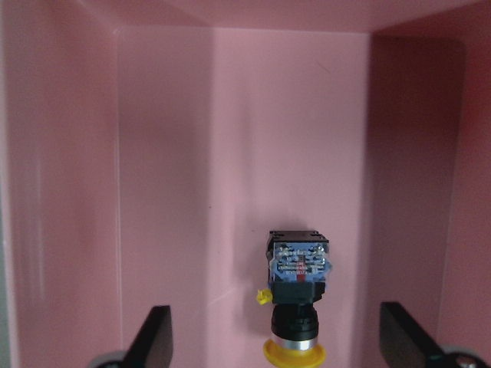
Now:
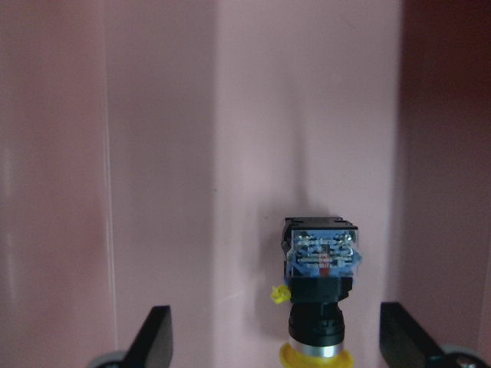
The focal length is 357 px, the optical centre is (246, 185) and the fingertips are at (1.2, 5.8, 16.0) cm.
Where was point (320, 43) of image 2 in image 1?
[300, 84]
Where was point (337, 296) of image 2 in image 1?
[312, 298]
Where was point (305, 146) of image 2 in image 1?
[287, 170]
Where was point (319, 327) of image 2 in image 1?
[296, 325]
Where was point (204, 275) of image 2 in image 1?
[199, 279]
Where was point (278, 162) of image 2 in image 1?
[264, 183]
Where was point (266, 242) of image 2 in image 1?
[252, 251]
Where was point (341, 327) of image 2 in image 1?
[315, 325]
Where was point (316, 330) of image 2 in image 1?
[293, 327]
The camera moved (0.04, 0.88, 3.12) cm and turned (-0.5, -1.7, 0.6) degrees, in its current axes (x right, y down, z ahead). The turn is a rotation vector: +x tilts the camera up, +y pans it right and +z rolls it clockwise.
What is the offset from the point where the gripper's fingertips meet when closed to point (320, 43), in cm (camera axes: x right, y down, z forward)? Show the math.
In image 1: (300, 84)
Lens distortion: small
Without the rotation = (300, 84) rotated by (0.5, 1.7, -0.6) degrees = (310, 80)
Parallax in y = 80 - 43 = 37 px
Pixels from centre = 80 - 185 = -105 px
Depth = (focal length · move down - pixels from centre · move ahead) / parallax = (357 · 0.88 - (-105) · 3.12) / 37 = (314.16 - (-327.6)) / 37 = 641.76 / 37 = 17.3 cm
Right of the camera = (x - centre x) · depth / focal length = (320 - 246) · 17.3 / 357 = 3.6 cm
Down from the camera = (y - centre y) · depth / focal length = (43 - 185) · 17.3 / 357 = -6.9 cm
Offset = (right, down, depth) - fingertips = (3.6, -6.9, 17.3) - (1.2, 5.8, 16.0) = (2.4, -12.7, 1.3) cm
Between the fingers? no
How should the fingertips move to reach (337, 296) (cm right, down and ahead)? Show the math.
In image 1: (312, 298)
Lens distortion: small, but the shift is too small to rely on once the turn is undone
Depth by eye ≈ 16.2 cm
Right of the camera = (x - centre x) · depth / focal length = (337 - 246) · 16.2 / 357 = 4.1 cm
Down from the camera = (y - centre y) · depth / focal length = (296 - 185) · 16.2 / 357 = 5.0 cm
Offset = (right, down, depth) - fingertips = (4.1, 5.0, 16.2) - (1.2, 5.8, 16.0) = (2.9, -0.8, 0.2) cm
Between the fingers? maybe
